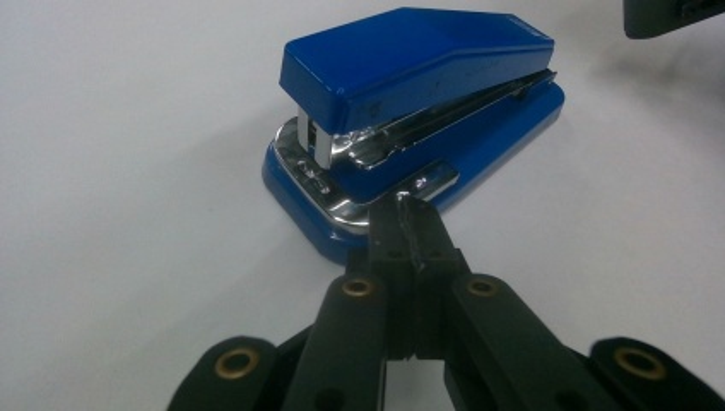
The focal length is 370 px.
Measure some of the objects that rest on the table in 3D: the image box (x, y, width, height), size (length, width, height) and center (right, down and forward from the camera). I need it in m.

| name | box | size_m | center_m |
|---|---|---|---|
| blue stapler | [263, 9, 301, 253] | [0.130, 0.044, 0.057] | [0.033, -0.034, 0.126] |

